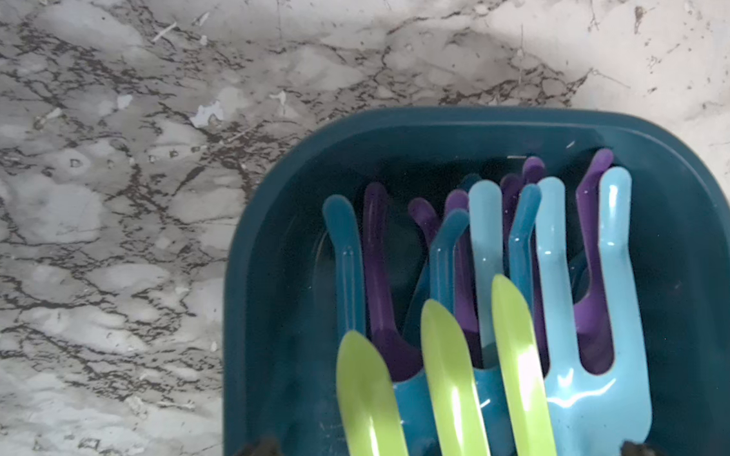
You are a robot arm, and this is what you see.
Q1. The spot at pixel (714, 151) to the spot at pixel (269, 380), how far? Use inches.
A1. Approximately 9.1 inches.

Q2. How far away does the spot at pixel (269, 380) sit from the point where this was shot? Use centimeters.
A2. Depth: 14.8 centimeters.

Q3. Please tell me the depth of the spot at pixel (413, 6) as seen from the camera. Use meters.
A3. Roughly 0.195 meters from the viewpoint.

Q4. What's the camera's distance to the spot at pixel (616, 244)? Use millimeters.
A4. Roughly 156 millimeters.

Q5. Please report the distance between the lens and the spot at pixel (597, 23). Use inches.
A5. It's 7.7 inches away.

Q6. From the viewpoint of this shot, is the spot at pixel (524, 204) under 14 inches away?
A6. Yep.

